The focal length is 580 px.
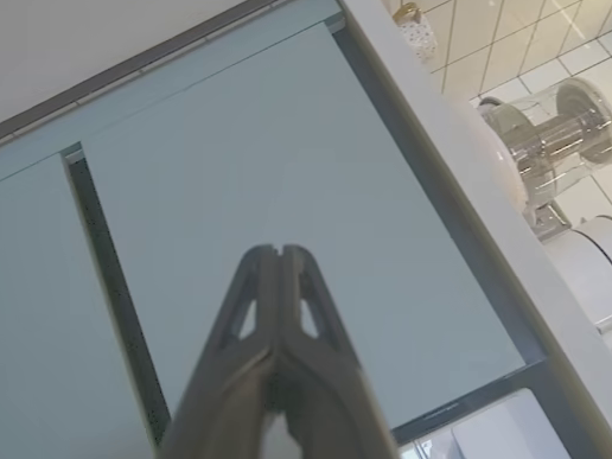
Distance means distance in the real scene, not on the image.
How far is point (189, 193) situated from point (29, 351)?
0.873 ft

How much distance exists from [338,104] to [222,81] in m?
0.164

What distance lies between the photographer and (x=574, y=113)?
0.804 m

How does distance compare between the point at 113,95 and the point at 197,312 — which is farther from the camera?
the point at 113,95

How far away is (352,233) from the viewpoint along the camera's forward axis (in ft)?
2.180

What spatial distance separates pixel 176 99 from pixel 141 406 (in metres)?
0.390

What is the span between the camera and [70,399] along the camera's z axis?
66.6 cm

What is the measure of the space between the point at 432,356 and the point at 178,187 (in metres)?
0.361

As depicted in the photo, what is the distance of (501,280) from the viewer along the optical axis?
2.031 ft

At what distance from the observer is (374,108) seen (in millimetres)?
707

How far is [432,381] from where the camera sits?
0.598 m

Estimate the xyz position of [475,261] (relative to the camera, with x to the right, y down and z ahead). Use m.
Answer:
(0.180, 0.034, 0.631)

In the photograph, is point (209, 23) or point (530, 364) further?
point (209, 23)

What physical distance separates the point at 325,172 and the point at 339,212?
0.055 metres

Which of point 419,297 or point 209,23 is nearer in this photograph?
point 419,297

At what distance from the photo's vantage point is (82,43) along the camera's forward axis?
0.753 meters

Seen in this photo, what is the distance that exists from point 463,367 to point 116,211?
1.476ft

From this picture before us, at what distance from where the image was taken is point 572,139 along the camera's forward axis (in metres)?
0.786

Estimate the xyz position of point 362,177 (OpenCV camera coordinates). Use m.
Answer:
(0.066, -0.062, 0.686)

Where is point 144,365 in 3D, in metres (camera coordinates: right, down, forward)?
(-0.181, 0.152, 0.661)

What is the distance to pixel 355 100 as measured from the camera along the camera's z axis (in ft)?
2.358
